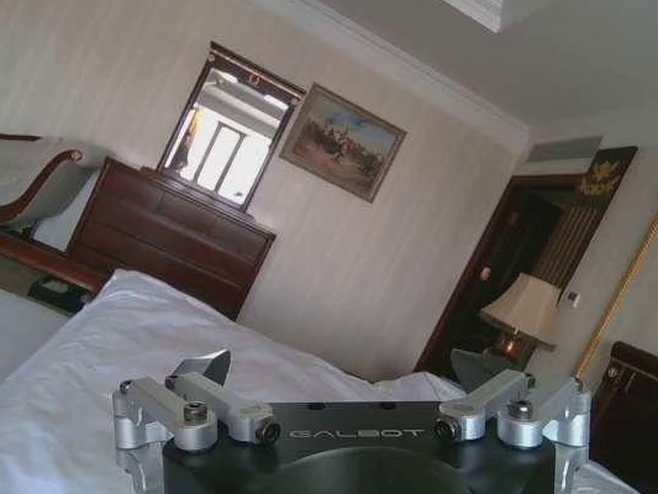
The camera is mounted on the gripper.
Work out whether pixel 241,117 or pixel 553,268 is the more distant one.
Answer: pixel 241,117
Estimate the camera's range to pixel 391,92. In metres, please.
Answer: 3.52 m
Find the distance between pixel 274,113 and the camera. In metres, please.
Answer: 3.35 m
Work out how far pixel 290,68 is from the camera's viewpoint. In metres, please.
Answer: 3.37 m
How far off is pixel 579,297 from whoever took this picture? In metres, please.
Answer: 2.59 m
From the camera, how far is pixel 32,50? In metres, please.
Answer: 3.04 m
